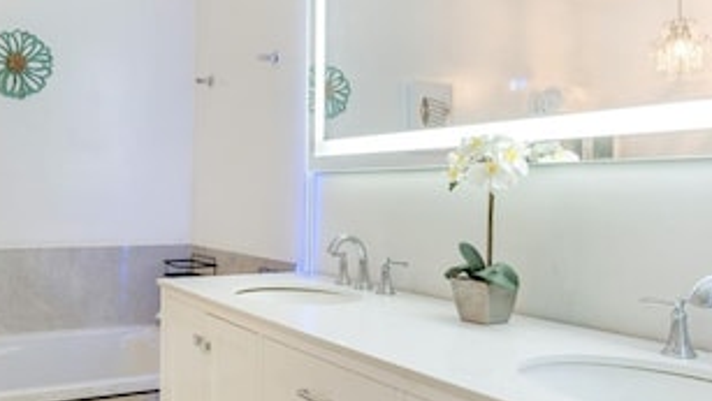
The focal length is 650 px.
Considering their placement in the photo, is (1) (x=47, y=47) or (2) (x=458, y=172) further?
(1) (x=47, y=47)

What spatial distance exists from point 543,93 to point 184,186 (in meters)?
2.08

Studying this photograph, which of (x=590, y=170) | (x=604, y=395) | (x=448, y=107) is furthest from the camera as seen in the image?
(x=448, y=107)

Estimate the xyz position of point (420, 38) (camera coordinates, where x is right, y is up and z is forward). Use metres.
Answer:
(0.18, 0.48, 1.99)

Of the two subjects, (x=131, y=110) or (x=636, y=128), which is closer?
(x=636, y=128)

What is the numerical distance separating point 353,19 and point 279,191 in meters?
0.72

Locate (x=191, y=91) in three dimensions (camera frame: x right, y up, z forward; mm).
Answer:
(-861, 566, 3242)

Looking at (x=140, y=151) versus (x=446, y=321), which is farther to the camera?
(x=140, y=151)

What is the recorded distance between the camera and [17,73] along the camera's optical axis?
274 centimetres

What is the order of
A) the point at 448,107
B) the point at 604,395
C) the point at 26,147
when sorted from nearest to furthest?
the point at 604,395 → the point at 448,107 → the point at 26,147

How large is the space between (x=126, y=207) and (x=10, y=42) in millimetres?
946

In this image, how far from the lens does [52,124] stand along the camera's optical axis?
2848 millimetres

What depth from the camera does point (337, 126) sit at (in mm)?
2255

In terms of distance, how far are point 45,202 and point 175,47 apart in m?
1.02

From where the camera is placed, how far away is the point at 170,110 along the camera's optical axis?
3190mm

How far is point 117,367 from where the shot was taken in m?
2.94

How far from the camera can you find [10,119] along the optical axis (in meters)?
2.73

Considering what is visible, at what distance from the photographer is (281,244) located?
2502 mm

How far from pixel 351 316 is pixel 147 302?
6.15ft

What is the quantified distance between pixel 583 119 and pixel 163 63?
87.8 inches

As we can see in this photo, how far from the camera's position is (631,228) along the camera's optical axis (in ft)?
4.81

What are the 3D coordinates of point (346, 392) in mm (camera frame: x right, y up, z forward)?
(-27, -367, 1260)

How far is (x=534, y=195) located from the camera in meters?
1.65
